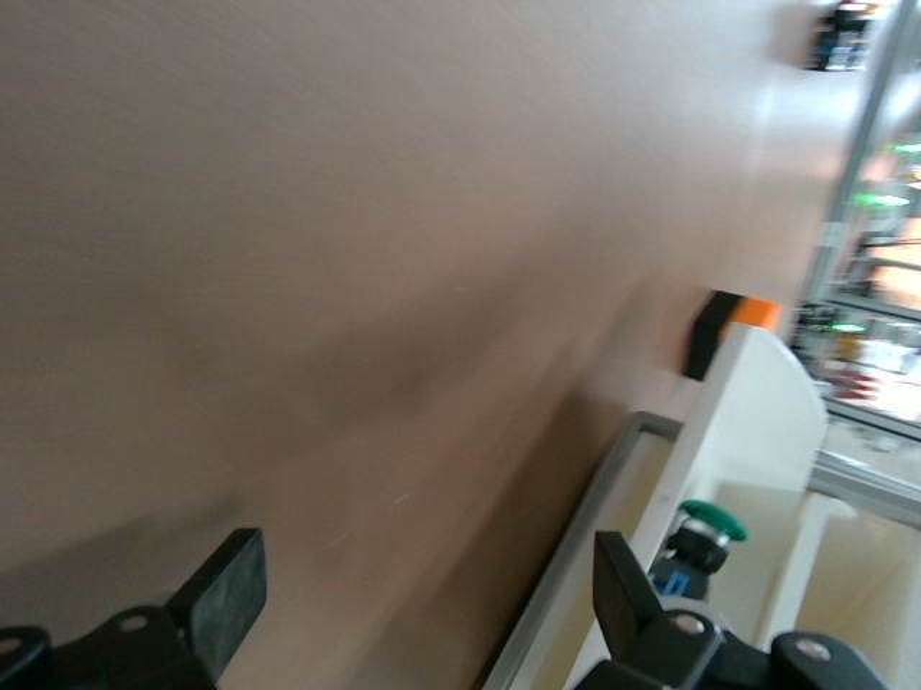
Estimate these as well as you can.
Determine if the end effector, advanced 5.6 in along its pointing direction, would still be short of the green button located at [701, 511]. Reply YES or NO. YES
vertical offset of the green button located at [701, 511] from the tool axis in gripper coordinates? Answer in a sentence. The TCP, moving up or down in the gripper's frame to center on the green button located at [701, 511], needs to go 2.3 in down.
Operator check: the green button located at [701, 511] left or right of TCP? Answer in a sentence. The side of the gripper that the green button located at [701, 511] is on is the right.
